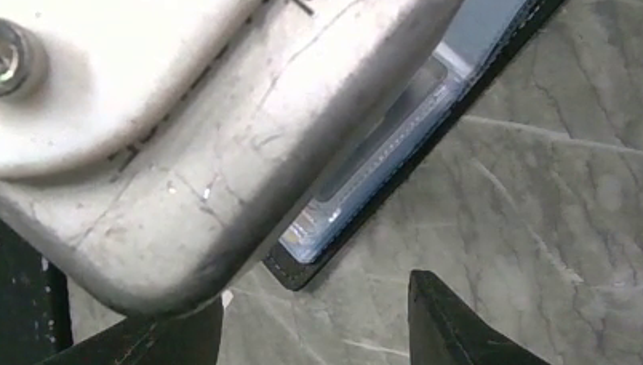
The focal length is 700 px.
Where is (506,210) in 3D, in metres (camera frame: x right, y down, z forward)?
(0.055, 0.008, 0.204)

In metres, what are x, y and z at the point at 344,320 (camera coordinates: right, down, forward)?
(0.008, 0.045, 0.226)

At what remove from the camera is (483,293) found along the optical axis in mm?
206

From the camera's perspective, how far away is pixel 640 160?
18.8cm

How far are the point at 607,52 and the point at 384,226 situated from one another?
0.272ft

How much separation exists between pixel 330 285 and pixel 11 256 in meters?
0.147

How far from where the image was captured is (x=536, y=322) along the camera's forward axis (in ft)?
0.653

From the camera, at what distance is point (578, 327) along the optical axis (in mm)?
194

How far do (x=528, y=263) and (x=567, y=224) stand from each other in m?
0.016

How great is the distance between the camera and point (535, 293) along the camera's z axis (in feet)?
0.655

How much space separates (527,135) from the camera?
20.2 cm

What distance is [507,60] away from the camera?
0.204m

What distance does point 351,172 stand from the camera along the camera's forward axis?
0.224 metres

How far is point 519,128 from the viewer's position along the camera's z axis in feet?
0.666

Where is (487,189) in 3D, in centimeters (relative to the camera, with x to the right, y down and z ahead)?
(5.0, 0.2, 20.7)

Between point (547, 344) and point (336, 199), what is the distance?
0.079 meters
